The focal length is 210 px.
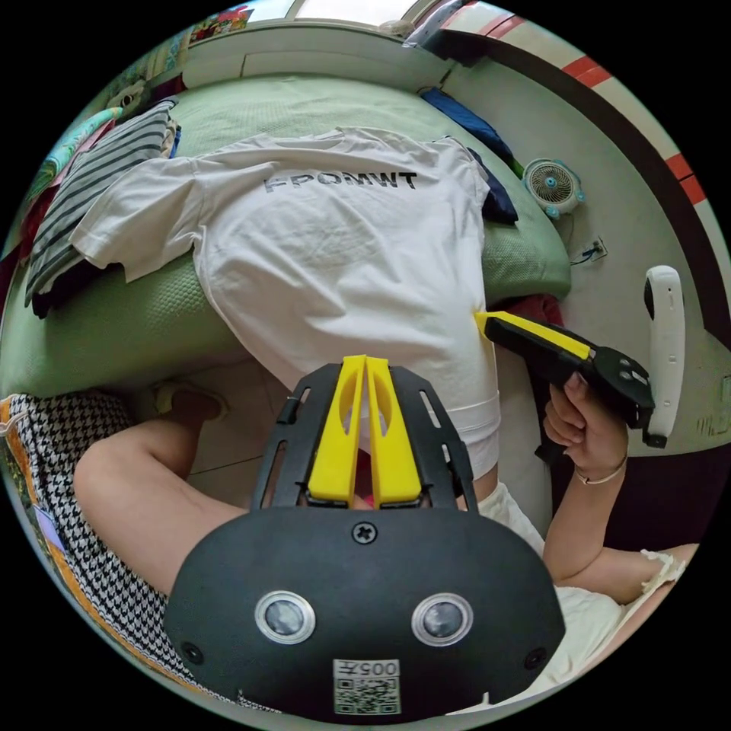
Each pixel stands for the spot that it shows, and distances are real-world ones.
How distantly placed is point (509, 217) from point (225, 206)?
608 mm

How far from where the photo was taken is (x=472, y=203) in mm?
315

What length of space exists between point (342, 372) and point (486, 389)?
0.671ft

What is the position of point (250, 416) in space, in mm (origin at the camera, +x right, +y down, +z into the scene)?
(-380, 138, 615)

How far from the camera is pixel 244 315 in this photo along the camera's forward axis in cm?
22.6

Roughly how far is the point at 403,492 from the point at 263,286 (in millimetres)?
254

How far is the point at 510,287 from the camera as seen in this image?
17.03 inches

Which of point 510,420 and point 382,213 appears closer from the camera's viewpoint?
point 382,213

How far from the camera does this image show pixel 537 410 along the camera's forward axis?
1007 millimetres

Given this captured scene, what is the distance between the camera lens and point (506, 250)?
387 mm

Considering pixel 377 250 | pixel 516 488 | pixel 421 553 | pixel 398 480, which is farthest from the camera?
pixel 516 488

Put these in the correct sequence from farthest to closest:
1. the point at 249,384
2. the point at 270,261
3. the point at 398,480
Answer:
1. the point at 249,384
2. the point at 270,261
3. the point at 398,480

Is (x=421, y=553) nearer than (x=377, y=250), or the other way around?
(x=421, y=553)

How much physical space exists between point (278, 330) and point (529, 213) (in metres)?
0.845

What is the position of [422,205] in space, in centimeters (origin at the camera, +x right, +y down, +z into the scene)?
(9.0, -28.7, 29.5)

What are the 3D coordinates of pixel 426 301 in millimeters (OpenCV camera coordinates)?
(71, -90, 254)

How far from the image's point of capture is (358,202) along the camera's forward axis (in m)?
0.260

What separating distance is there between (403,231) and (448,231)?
0.295ft

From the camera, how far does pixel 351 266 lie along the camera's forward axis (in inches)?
10.03

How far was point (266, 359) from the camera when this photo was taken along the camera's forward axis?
25.3 centimetres

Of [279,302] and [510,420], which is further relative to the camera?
[510,420]

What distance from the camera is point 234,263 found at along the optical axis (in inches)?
8.10

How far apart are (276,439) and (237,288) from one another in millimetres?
223
